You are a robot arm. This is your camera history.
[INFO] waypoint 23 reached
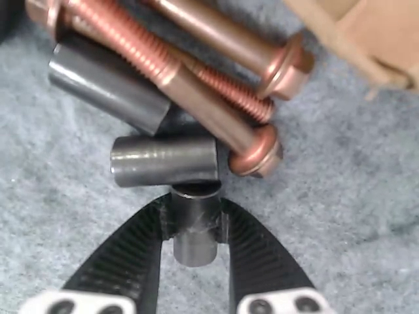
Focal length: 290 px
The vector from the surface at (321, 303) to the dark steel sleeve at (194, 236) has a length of 5 centimeters.
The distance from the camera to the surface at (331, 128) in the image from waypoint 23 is 11 centimeters.
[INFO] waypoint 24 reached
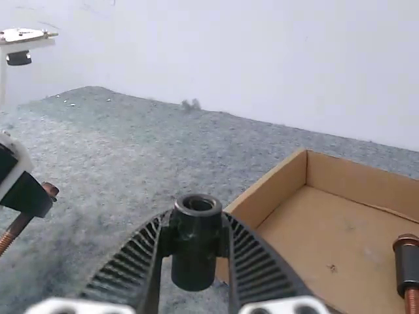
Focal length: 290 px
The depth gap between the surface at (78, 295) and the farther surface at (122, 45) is 49 centimeters.
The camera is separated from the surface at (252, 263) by 9 centimeters.
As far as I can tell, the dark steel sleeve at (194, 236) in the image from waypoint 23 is 11 centimeters from the camera.
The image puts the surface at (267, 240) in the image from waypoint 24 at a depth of 23 centimeters.
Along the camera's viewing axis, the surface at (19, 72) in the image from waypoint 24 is 80 centimeters out.
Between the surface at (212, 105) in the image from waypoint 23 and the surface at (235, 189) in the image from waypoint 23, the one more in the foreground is the surface at (212, 105) in the image from waypoint 23.
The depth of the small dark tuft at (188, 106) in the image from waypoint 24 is 53 centimeters.
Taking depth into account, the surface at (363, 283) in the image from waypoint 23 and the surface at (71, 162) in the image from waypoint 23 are 14 centimeters apart.
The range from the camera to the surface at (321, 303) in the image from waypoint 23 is 7 centimeters.
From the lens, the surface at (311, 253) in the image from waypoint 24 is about 22 centimeters away.
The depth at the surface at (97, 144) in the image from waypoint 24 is 40 centimeters.
